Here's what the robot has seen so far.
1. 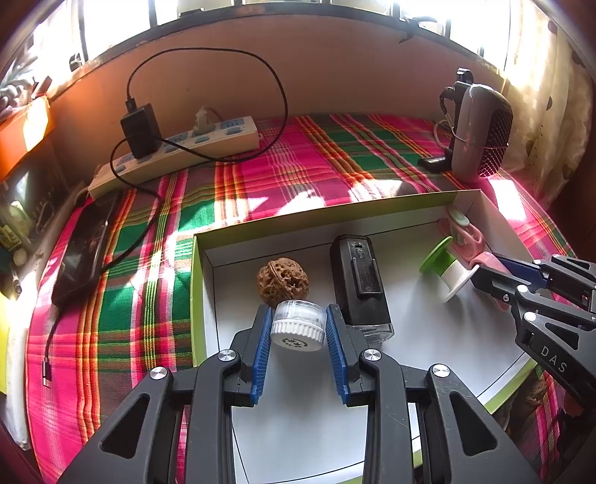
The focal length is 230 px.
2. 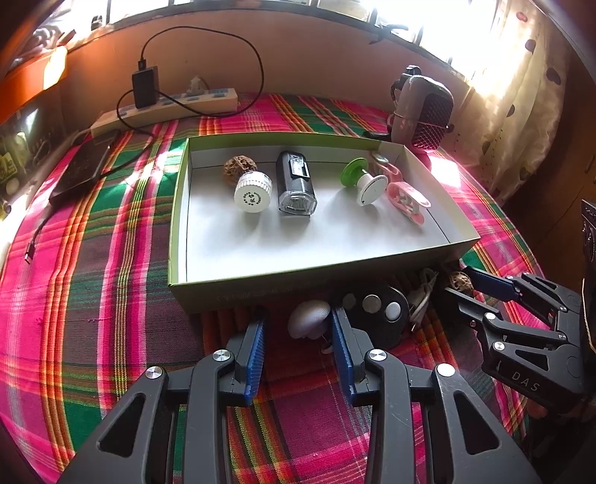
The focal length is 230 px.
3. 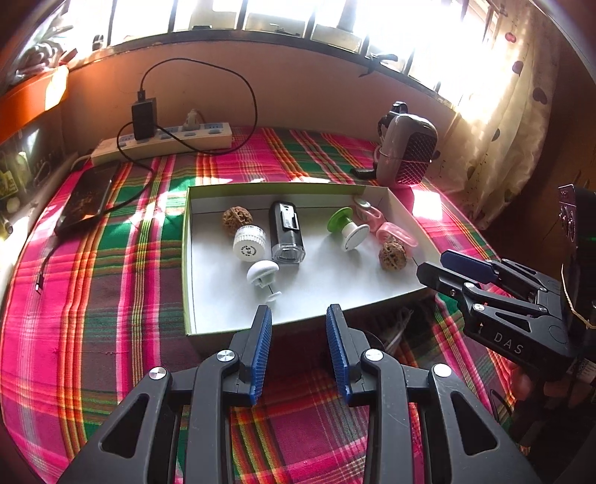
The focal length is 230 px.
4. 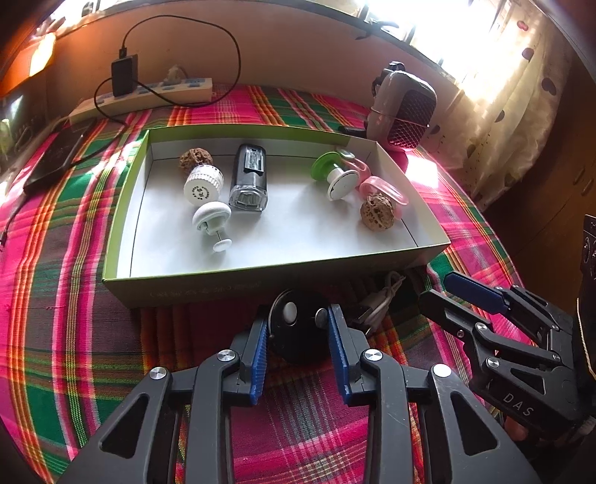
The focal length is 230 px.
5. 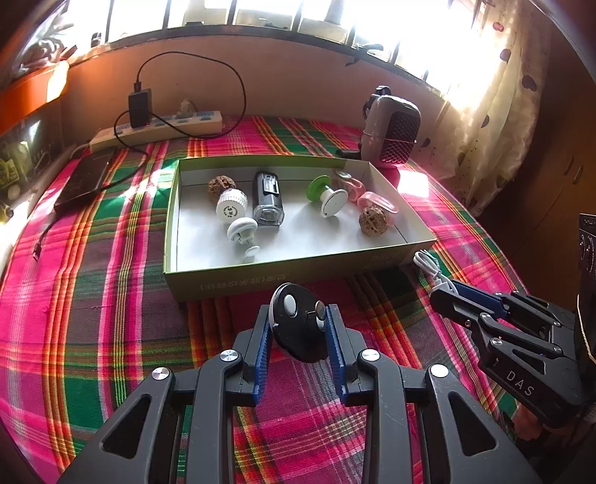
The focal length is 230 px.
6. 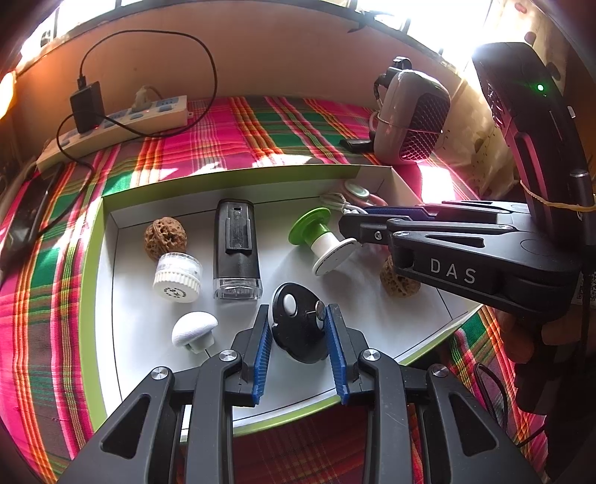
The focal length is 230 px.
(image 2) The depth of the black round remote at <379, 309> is 11.6 cm.
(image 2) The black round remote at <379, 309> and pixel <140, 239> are 17.0 cm apart.
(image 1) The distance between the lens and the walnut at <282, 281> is 12.0 cm.
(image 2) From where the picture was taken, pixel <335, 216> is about 18.7 cm away.
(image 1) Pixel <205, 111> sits 25.3 cm from the camera.
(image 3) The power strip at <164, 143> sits 28.8 cm from the camera.
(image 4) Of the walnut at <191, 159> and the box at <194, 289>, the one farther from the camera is the walnut.
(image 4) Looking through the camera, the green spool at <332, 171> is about 18.7 cm away.
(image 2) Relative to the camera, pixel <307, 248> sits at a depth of 16.3 cm.
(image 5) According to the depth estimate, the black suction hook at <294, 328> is 10.5 cm from the camera.
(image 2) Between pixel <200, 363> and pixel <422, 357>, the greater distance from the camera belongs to pixel <422, 357>.
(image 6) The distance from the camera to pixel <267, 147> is 23.8 cm.
